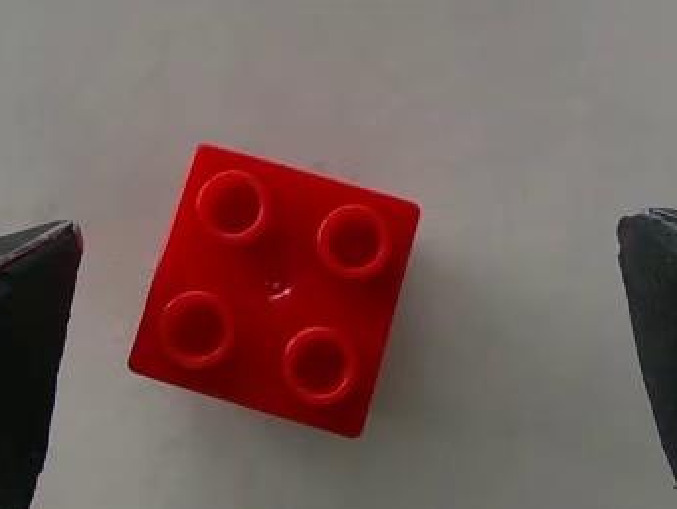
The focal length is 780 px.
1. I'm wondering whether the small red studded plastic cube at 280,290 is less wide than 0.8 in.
nope
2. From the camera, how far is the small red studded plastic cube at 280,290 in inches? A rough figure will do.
Estimated at 4 in.
